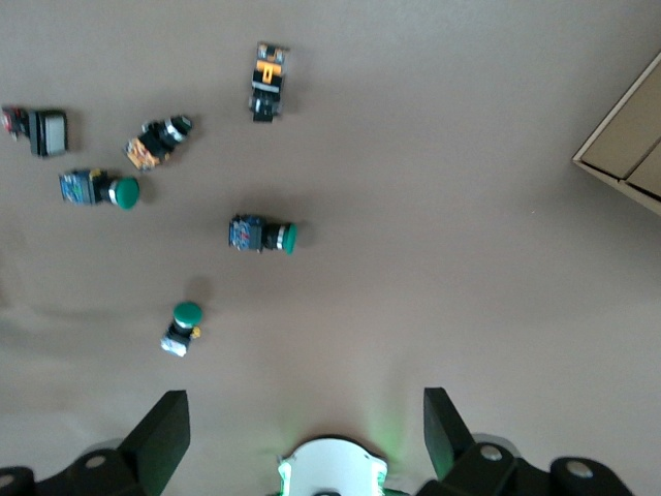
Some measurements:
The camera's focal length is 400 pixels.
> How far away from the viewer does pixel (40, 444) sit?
721 mm.
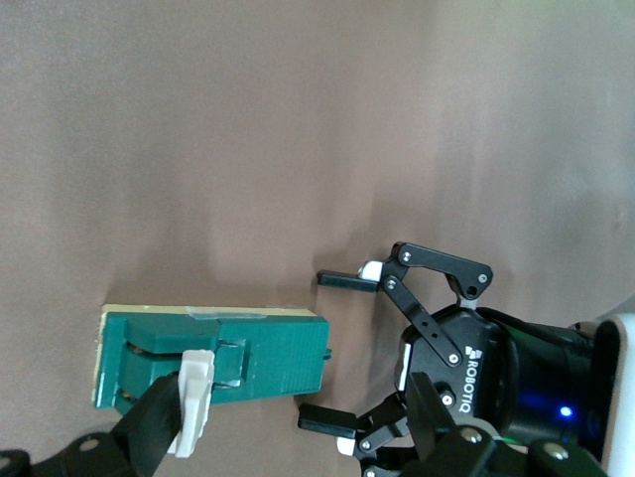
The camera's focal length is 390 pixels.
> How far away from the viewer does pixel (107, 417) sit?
201 mm.
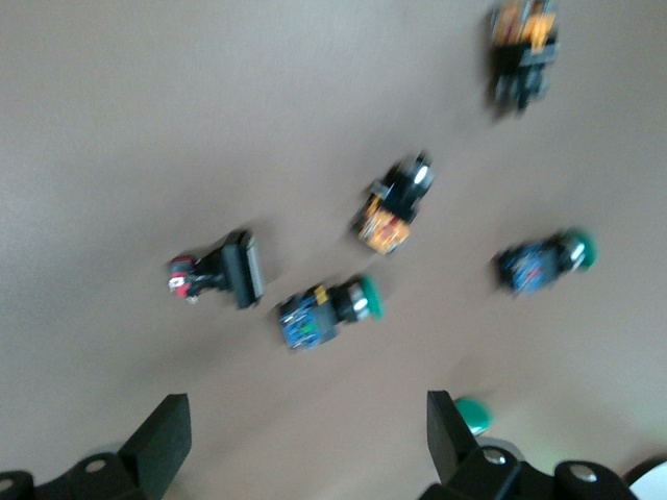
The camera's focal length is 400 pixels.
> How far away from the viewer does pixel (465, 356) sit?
395 mm.
